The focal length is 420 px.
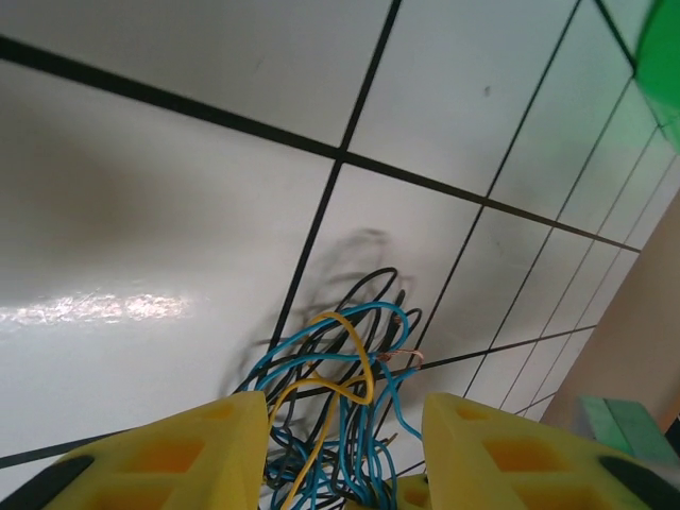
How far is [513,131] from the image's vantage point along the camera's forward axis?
0.193 metres

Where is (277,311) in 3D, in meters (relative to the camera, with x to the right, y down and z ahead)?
(-0.021, 0.019, 0.148)

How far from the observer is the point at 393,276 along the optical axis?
0.182 meters

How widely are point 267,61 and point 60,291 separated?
7.5 cm

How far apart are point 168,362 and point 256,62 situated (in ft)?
0.294

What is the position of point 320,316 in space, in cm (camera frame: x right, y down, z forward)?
(-0.7, 2.2, 15.7)

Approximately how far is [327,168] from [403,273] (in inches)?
2.84

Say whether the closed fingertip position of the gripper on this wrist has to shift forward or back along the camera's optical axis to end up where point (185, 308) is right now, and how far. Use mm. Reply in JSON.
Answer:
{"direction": "forward", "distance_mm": 29}

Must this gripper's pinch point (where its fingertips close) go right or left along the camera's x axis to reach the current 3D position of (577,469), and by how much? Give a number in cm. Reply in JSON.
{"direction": "right", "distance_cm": 3.4}

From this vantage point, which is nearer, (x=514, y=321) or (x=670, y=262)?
(x=514, y=321)

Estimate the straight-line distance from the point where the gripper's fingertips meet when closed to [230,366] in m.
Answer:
0.064

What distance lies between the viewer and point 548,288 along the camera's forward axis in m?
0.326

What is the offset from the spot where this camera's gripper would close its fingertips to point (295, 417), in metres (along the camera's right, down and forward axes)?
(-0.020, 0.036, 0.090)

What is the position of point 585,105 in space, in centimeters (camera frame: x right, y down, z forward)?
(13.5, -8.3, 22.7)

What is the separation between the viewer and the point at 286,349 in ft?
0.519

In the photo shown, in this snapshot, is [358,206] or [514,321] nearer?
[358,206]

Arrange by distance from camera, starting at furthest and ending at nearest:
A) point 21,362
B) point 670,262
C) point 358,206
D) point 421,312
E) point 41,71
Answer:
point 670,262, point 421,312, point 358,206, point 21,362, point 41,71

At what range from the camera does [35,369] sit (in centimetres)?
10.3

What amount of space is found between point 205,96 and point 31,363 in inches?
3.06

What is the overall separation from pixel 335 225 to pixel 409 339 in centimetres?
9.8

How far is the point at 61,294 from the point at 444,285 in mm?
168

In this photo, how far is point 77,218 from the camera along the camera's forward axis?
0.094m

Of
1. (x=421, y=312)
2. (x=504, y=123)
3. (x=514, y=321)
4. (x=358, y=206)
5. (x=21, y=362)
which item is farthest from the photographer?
(x=514, y=321)

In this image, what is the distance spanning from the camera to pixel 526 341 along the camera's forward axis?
0.351 m

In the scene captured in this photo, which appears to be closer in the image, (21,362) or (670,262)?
(21,362)

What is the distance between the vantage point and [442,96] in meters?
0.152

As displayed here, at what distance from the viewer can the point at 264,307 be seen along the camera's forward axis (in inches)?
5.62
